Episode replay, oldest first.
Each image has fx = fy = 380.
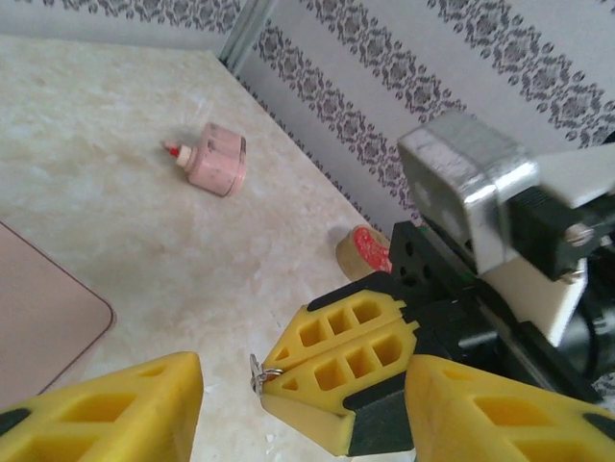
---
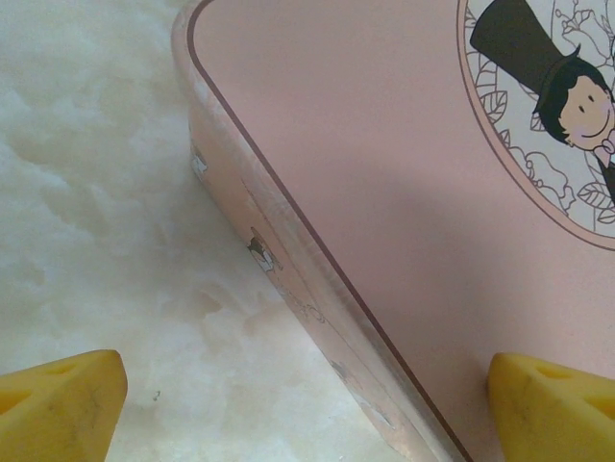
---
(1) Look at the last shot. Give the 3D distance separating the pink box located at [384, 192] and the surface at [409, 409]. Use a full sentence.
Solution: The straight-line distance between the pink box located at [384, 192] and the surface at [409, 409] is 5.5 centimeters.
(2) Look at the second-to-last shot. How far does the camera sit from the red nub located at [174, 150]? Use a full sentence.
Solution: The depth of the red nub located at [174, 150] is 46.9 centimeters.
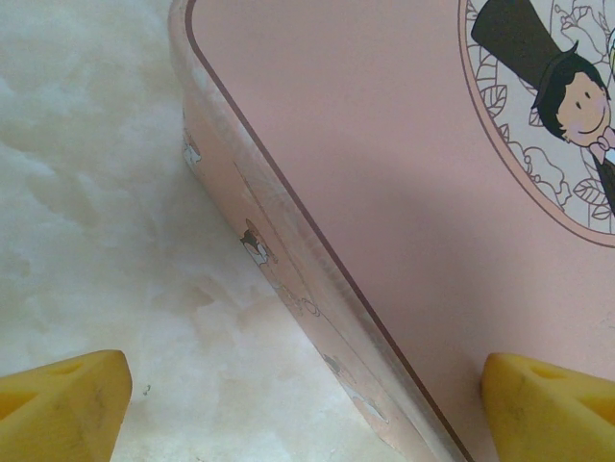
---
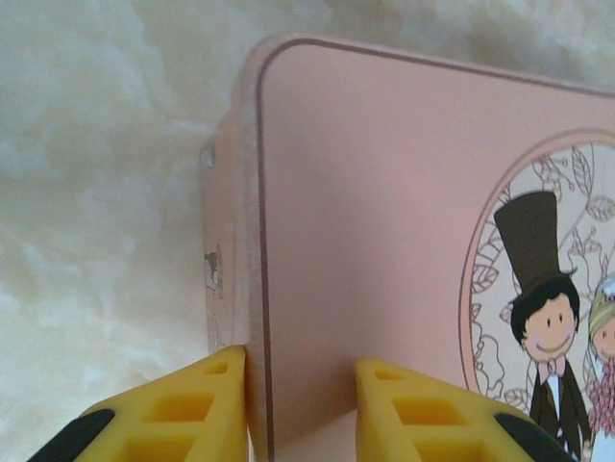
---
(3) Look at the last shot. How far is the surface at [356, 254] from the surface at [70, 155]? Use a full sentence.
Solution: distance from the surface at [356, 254] to the surface at [70, 155] is roughly 11.9 centimeters
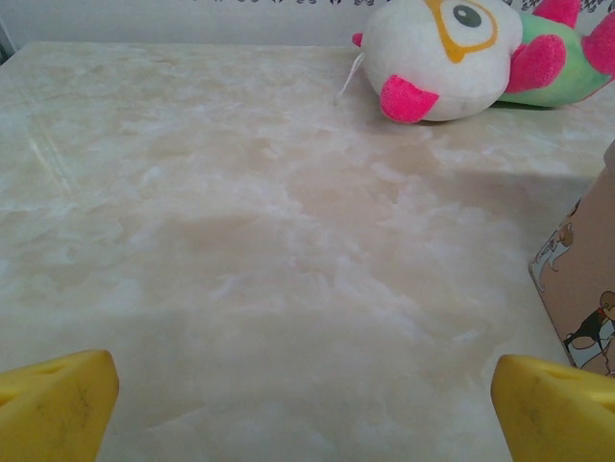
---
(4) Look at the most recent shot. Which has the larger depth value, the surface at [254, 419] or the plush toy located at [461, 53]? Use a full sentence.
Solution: Between the plush toy located at [461, 53] and the surface at [254, 419], the one that lies farther from the camera is the plush toy located at [461, 53].
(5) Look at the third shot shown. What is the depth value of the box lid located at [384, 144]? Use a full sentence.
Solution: From the lens, the box lid located at [384, 144] is about 9.4 centimeters away.
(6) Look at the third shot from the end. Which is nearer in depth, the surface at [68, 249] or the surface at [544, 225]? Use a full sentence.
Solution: Of the surface at [544, 225] and the surface at [68, 249], the one nearer the lens is the surface at [544, 225].
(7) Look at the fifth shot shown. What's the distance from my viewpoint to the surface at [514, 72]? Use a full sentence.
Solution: Along the camera's viewing axis, the surface at [514, 72] is 27.0 centimeters out.
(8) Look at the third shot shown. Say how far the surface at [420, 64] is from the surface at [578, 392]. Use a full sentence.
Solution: The estimated distance from the surface at [578, 392] to the surface at [420, 64] is 8.3 centimeters.
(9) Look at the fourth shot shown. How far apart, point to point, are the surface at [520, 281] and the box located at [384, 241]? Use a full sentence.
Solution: Taking depth into account, the surface at [520, 281] and the box located at [384, 241] are 5.2 centimeters apart.
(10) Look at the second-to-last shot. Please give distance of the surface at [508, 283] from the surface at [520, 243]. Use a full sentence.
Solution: The distance separating the surface at [508, 283] and the surface at [520, 243] is roughly 1.3 centimeters.
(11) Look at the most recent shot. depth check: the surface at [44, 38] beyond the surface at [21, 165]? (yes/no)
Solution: yes
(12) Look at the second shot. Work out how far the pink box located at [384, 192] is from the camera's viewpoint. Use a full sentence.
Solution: The camera depth at the pink box located at [384, 192] is 9.4 centimeters.
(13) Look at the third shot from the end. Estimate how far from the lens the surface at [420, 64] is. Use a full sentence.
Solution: The photo places the surface at [420, 64] at a depth of 10.0 centimeters.
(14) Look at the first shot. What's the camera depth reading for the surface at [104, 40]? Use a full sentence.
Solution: The surface at [104, 40] appears at a camera distance of 57.5 centimeters.
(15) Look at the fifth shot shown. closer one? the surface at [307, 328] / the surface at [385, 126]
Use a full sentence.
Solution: Looking at the surface at [307, 328] and the surface at [385, 126], what sits nearer the lens is the surface at [307, 328].
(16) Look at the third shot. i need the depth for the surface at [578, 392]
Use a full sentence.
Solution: The z-distance from the camera to the surface at [578, 392] is 7.1 centimeters.
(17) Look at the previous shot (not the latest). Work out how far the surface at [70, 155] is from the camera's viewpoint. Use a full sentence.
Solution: From where the picture was taken, the surface at [70, 155] is about 14.3 centimeters away.
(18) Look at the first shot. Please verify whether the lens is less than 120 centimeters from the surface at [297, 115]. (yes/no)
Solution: yes
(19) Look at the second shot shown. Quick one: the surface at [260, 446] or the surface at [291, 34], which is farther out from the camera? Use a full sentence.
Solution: Between the surface at [291, 34] and the surface at [260, 446], the object deeper in the scene is the surface at [260, 446].
